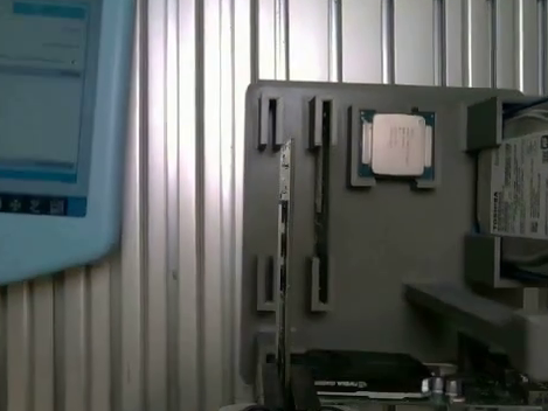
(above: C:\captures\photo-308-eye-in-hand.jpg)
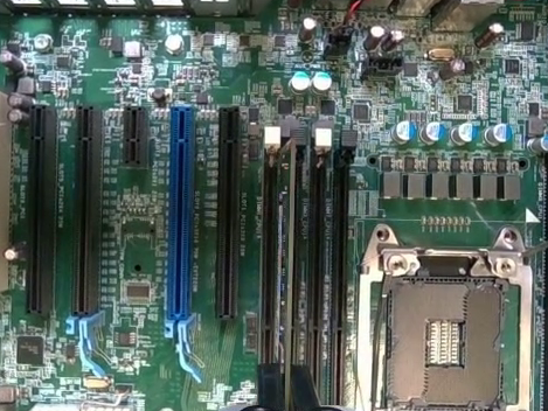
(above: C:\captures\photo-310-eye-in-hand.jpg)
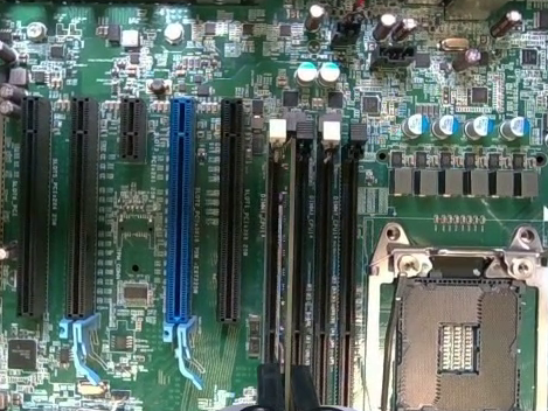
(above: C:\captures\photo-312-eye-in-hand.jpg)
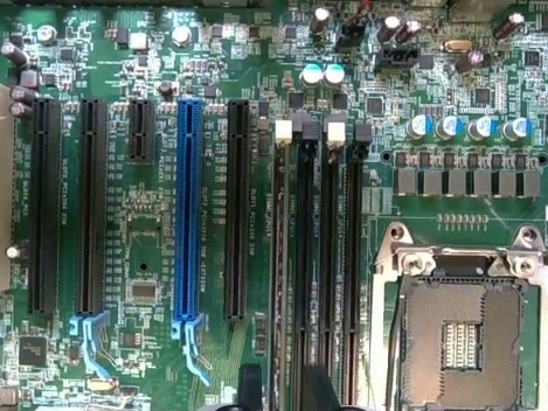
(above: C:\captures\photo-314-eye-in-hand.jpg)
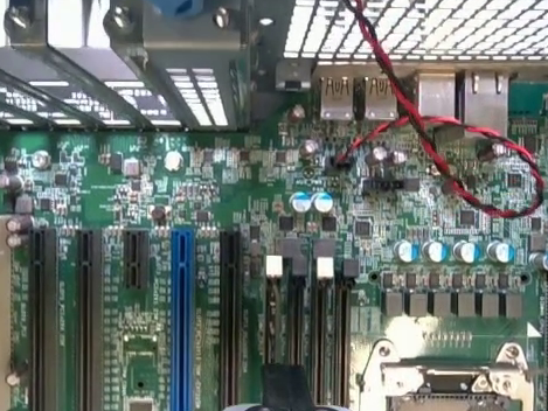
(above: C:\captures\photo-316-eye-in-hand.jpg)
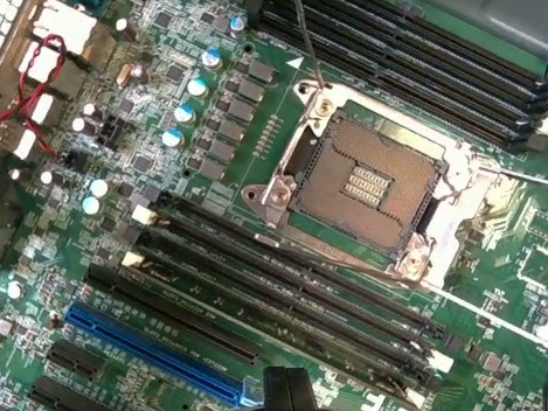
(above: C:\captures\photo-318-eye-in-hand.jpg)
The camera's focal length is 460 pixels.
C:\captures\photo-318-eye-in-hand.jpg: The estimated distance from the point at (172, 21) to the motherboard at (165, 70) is 2.4 centimeters.
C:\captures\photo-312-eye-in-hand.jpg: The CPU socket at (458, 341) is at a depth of 19.6 centimeters.
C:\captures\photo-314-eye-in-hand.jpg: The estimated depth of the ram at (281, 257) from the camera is 19.5 centimeters.
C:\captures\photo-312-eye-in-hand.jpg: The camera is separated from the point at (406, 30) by 18.8 centimeters.
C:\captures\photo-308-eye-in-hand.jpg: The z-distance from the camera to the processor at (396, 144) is 32.4 centimeters.
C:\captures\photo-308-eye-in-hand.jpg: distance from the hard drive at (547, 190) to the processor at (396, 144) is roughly 9.6 centimeters
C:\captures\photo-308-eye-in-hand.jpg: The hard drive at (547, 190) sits 26.5 centimeters from the camera.
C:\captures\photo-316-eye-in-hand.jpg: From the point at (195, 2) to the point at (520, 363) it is 20.6 centimeters.
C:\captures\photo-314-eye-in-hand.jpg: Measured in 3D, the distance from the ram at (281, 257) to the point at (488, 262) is 8.8 centimeters.
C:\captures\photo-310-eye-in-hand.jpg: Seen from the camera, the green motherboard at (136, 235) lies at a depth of 20.1 centimeters.
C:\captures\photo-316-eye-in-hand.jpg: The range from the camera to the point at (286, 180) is 20.4 centimeters.
